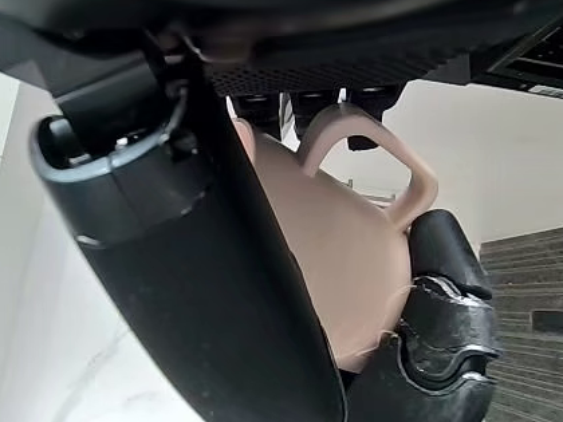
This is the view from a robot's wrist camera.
- The spot at pixel x=44, y=54 or the spot at pixel x=311, y=417, which one's closer? Answer in JSON.
- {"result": "spot at pixel x=44, y=54"}
- How far back from the spot at pixel x=314, y=347 is the spot at pixel x=66, y=383 along the optical axis in centimetres? Answer in JSON.
- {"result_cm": 98.7}
- Determine the distance from the spot at pixel x=62, y=379 to the spot at pixel x=522, y=60. In centimetres, please. Answer in JSON.
- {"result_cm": 121.1}
- I want the one farther from the camera, the spot at pixel x=62, y=379 or the spot at pixel x=522, y=60. Answer in JSON.
- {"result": "spot at pixel x=62, y=379"}
- If you measured straight from the spot at pixel x=66, y=383 to the spot at pixel x=314, y=347 with a ruler, what would you get in centimetres? Answer in JSON.
- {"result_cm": 122.7}
- Give me the depth of the spot at pixel x=562, y=79. In centimetres, please. Answer in JSON.
- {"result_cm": 42.9}
- Distance, the spot at pixel x=562, y=79 to the spot at pixel x=311, y=417 in centimetres? Answer in JSON.
- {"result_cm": 48.0}
